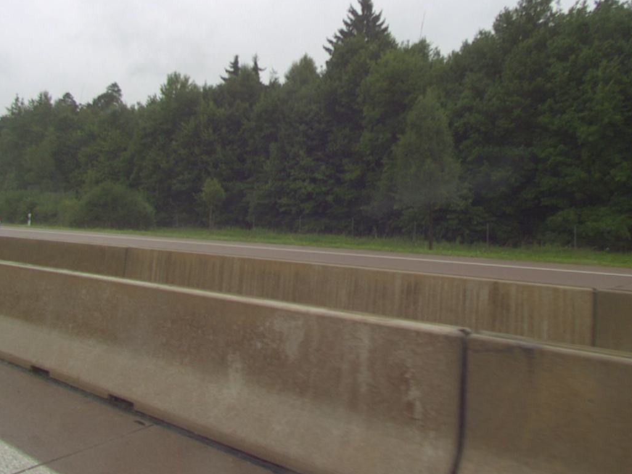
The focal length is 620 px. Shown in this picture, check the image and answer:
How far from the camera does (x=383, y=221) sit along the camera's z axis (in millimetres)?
49956

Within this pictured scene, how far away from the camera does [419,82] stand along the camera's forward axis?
1994 inches

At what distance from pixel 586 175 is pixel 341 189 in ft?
66.1

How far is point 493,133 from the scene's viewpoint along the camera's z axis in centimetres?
4313

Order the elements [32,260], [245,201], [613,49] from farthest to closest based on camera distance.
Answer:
[245,201]
[613,49]
[32,260]

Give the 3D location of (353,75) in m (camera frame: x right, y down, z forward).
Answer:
(3.35, -14.12, 54.54)

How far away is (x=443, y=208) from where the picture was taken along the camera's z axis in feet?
142

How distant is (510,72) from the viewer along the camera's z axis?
43558 millimetres

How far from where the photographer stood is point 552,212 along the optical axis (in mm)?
48848

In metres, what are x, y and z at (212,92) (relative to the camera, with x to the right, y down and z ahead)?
(-11.48, -15.60, 66.61)

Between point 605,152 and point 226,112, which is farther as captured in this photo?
point 226,112

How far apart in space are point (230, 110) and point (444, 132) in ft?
121

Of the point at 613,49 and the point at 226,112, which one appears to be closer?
the point at 613,49

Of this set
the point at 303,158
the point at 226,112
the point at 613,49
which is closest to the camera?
the point at 613,49

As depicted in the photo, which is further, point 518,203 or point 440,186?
point 518,203

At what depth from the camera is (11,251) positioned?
10.4 metres

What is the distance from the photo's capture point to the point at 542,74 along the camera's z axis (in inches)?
1696

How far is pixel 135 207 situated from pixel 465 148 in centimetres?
2829

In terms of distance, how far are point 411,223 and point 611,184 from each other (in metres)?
13.9

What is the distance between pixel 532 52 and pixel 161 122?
4202 centimetres

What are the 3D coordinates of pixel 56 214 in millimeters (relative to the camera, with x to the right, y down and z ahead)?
(-24844, -2042, 57764)

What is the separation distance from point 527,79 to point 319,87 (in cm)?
1907

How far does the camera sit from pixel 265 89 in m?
71.6
